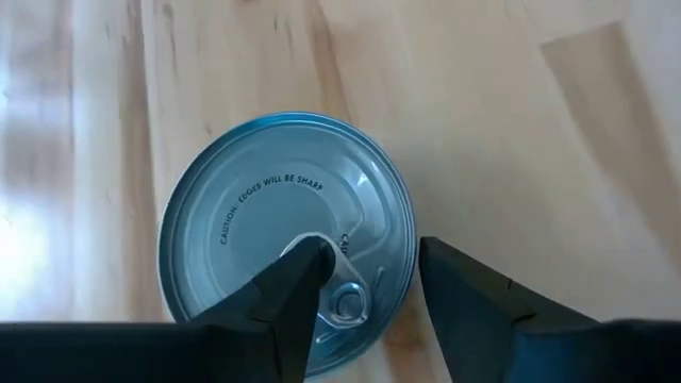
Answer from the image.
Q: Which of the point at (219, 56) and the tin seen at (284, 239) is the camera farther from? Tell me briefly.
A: The point at (219, 56) is the more distant one.
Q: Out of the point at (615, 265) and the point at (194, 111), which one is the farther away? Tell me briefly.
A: It's the point at (194, 111).
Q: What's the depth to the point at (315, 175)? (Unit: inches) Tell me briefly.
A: Around 4.5 inches.
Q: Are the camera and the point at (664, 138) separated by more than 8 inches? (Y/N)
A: N
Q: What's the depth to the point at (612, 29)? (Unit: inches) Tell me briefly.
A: Its depth is about 5.1 inches.
